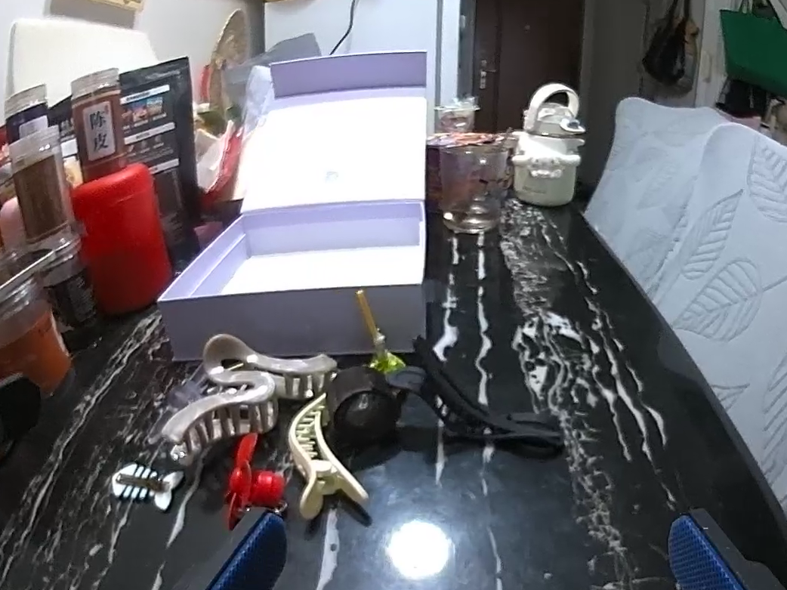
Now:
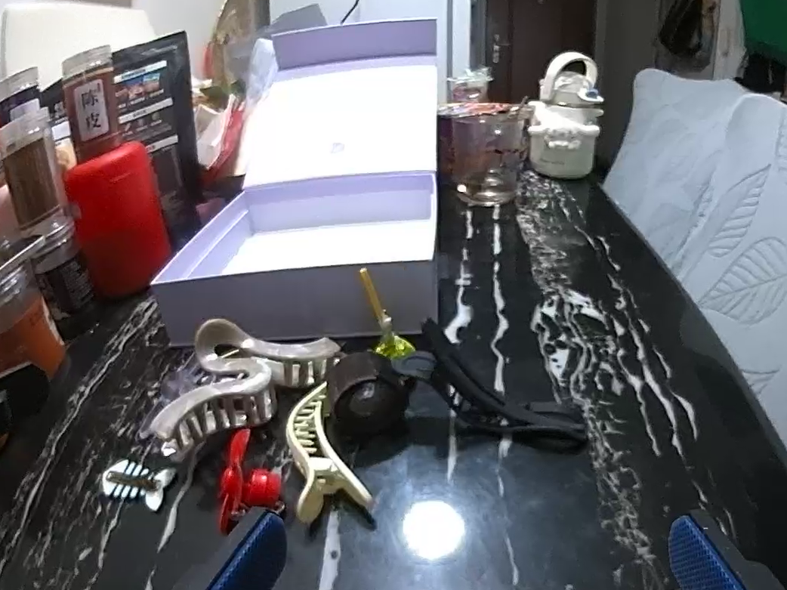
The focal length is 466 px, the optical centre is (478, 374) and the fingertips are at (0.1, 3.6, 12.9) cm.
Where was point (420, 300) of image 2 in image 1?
[410, 320]
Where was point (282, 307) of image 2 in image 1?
[281, 326]
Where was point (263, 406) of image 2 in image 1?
[266, 416]
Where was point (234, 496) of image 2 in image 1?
[242, 494]
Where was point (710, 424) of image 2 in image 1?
[682, 434]
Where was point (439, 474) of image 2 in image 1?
[428, 476]
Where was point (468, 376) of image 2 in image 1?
[455, 389]
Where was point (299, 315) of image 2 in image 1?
[298, 333]
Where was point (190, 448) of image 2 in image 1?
[197, 453]
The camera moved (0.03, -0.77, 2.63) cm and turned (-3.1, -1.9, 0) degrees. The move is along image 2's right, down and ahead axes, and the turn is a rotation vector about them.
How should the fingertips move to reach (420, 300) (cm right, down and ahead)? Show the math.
In image 1: (410, 320)
Lens distortion: small
Without the rotation = (410, 320) rotated by (3.1, 1.9, 0) degrees = (425, 295)
Parallax in x = 425 − 420 = 5 px, too small to triangulate
Depth by eye ≈ 31.7 cm
Right of the camera = (x − centre x) × depth / focal length = (420 − 478) × 31.7 / 466 = -3.9 cm
Down from the camera = (y − centre y) × depth / focal length = (300 − 374) × 31.7 / 466 = -5.0 cm
Offset = (right, down, depth) − fingertips = (-3.9, -5.0, 31.7) − (0.1, 3.6, 12.9) = (-4.0, -8.6, 18.8) cm
Would closing now pinch that exact spot? no
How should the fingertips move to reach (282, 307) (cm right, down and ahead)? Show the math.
In image 1: (281, 326)
Lens distortion: small
Without the rotation = (281, 326) rotated by (3.1, 1.9, 0) degrees = (298, 301)
Parallax in x = 298 − 282 = 16 px
Pixels from centre = 298 − 478 = -180 px
Depth = (focal length × move right − pixels from centre × move ahead) / parallax = (466 × 0.03 − (-180) × 2.63) / 16 = (13.98 − (-473.4)) / 16 = 487.38 / 16 = 30.5 cm
Right of the camera ≈ -13.7 cm
Down from the camera ≈ -4.7 cm
Offset = (right, down, depth) − fingertips = (-13.7, -4.7, 30.5) − (0.1, 3.6, 12.9) = (-13.8, -8.3, 17.6) cm
Would closing now pinch that exact spot? no
